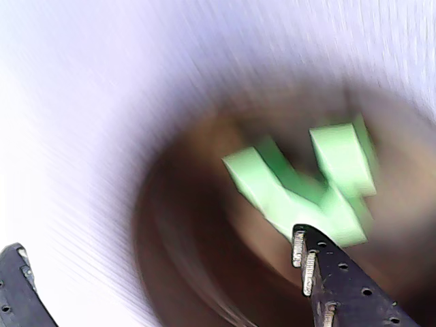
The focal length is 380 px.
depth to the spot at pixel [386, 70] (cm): 20.7
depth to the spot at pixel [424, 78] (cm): 19.5
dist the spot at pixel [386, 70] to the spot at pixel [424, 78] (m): 0.025
